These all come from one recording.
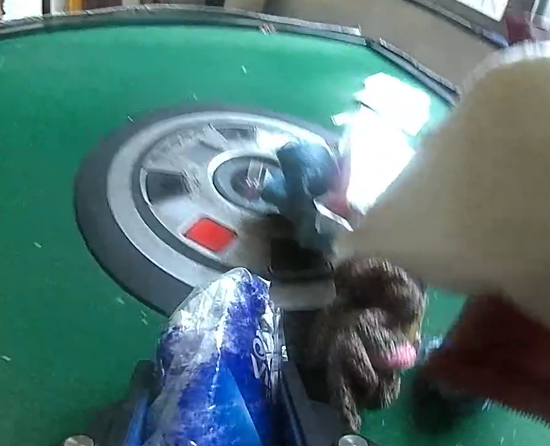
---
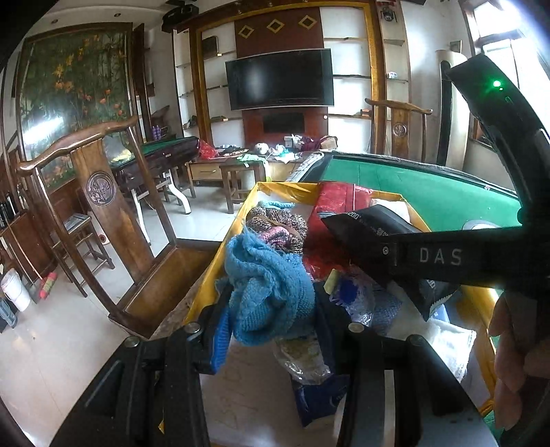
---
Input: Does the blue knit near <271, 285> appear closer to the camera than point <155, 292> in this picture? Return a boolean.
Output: True
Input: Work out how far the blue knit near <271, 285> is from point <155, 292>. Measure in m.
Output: Approx. 0.595 meters
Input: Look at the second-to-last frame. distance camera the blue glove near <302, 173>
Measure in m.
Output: Approx. 0.206 meters
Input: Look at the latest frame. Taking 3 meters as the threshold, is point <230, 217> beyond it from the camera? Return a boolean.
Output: False
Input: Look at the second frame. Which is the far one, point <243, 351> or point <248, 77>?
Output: Point <248, 77>
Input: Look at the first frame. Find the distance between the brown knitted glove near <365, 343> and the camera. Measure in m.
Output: Approx. 0.147 meters
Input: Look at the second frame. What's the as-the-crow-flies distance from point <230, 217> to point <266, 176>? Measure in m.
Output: Approx. 0.494 meters
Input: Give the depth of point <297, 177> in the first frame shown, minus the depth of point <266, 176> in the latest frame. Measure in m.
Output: -1.629 meters
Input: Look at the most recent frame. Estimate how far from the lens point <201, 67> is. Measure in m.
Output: Approx. 2.074 meters
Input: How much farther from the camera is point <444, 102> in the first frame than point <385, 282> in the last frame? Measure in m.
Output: 0.436 meters
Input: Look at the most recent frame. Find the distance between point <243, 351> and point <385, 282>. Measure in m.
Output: Approx. 0.108 meters
